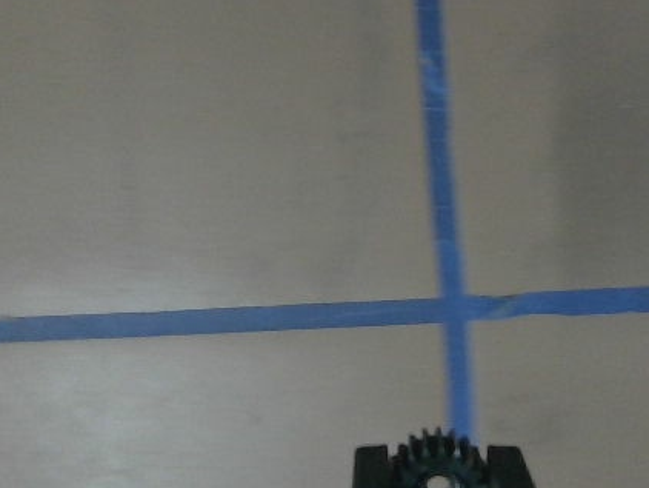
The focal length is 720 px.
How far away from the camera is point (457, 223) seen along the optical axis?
10.69 inches

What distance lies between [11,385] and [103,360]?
0.130 ft

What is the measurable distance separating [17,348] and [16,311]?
1.5 cm

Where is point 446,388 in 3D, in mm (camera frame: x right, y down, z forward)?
(48, 57, 279)

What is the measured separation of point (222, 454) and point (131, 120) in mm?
136

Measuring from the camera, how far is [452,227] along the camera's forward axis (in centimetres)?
27.2

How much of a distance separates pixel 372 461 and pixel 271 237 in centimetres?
14.8

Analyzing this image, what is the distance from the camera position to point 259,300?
28.4cm

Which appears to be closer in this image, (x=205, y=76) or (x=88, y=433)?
(x=205, y=76)

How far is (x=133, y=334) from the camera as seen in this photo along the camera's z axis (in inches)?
11.47

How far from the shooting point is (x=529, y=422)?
277 millimetres

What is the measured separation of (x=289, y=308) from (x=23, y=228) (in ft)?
0.357

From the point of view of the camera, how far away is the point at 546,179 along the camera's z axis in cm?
26.6

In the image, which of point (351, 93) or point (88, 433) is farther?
point (88, 433)

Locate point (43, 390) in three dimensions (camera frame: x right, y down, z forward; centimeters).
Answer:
(-11.2, 5.9, 29.8)

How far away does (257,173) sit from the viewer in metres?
0.278

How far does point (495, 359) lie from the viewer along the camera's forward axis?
0.904ft

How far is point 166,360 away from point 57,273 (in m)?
0.055

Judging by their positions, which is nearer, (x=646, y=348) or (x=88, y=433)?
(x=646, y=348)

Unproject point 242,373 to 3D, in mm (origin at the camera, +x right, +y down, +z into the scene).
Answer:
(-32, 51, 288)

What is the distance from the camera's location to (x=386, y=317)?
27.9 centimetres
